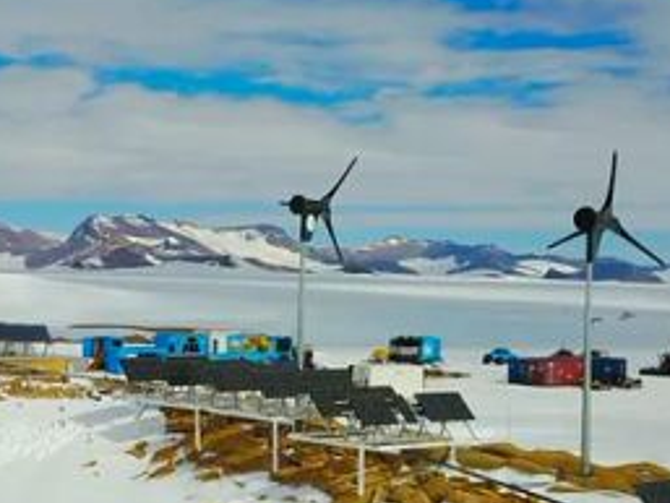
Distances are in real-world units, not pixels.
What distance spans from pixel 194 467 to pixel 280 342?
113 ft

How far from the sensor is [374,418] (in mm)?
29556

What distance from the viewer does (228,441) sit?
33.4 m

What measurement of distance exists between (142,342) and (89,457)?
25.0 m

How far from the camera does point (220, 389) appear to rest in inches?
1370

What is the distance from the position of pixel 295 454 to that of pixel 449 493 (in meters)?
5.47

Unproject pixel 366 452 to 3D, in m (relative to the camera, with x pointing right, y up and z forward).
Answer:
(0.78, -5.04, 31.44)

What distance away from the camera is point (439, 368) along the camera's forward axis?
73.7 m

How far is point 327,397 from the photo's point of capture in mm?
30889

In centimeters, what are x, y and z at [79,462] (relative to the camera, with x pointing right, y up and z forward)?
(-703, -586, 3359)

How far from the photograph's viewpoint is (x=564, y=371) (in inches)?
2606

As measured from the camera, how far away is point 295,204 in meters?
43.0

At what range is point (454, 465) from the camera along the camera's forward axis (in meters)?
31.1

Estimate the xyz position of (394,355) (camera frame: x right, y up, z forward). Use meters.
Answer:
(3.27, -5.85, 70.57)

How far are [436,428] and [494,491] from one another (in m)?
10.4

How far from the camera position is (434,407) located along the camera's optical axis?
3082cm
